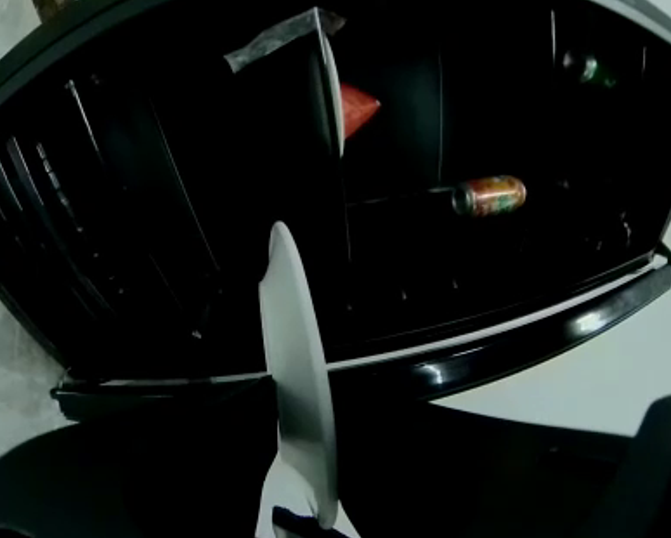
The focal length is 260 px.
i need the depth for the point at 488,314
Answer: The point at 488,314 is at a depth of 292 millimeters.
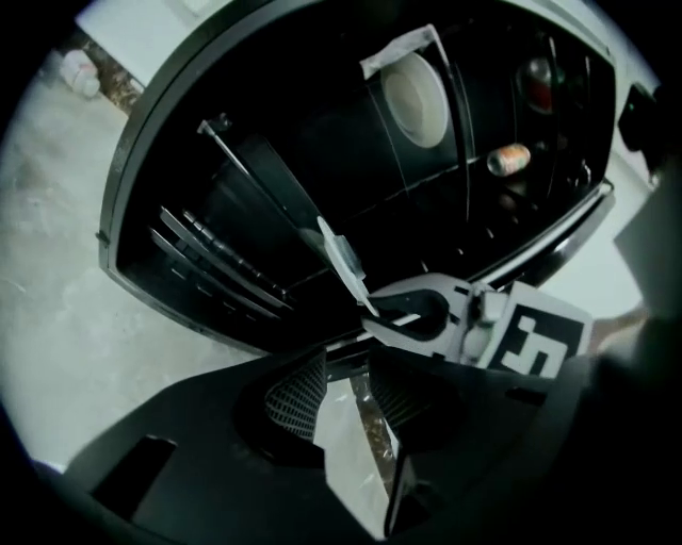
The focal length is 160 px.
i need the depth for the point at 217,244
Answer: The point at 217,244 is at a depth of 262 millimeters.
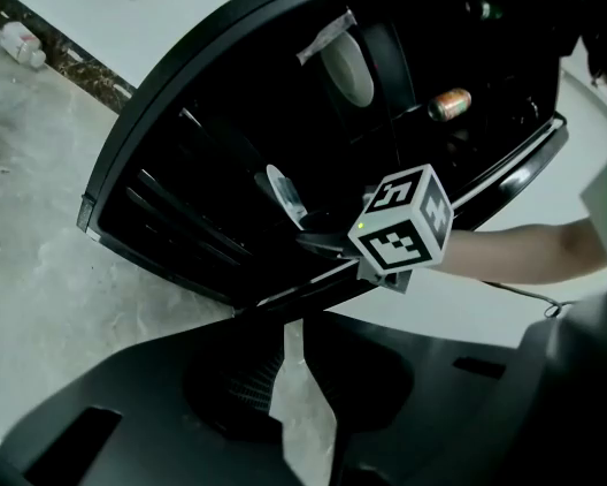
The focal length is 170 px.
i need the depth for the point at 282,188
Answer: The point at 282,188 is at a depth of 289 millimeters.
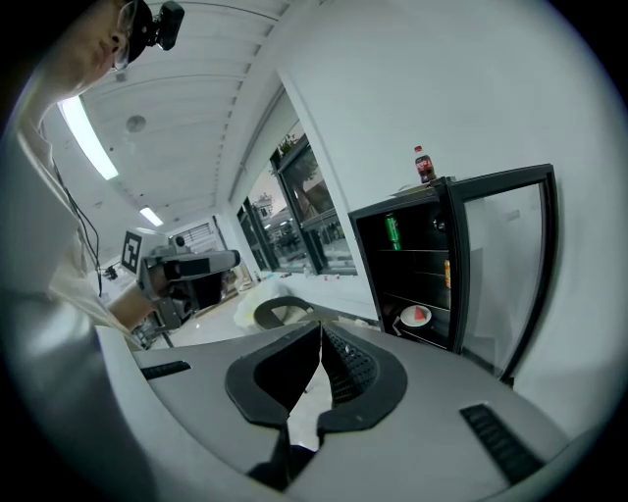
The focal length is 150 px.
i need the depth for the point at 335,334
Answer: The point at 335,334 is at a depth of 91 millimeters.
